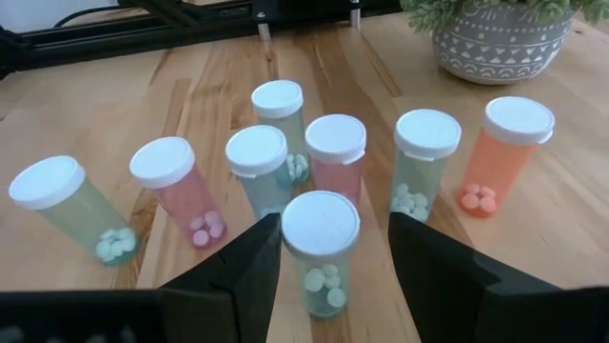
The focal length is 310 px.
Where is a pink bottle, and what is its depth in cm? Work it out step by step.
Position in the image: (162, 166)
Edges: (163, 208), (201, 175)
Size in the image = √((201 − 163)² + (208 − 175)²) = 50 px
Physical size ≈ 2.2 cm
Distance from the camera = focal length × physical size / size in the image = 310 × 2.2 / 50 = 13.6 cm
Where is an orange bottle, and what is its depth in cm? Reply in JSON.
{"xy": [519, 119], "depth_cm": 12.9}
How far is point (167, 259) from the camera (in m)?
0.17
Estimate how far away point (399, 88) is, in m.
0.26
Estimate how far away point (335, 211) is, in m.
0.10
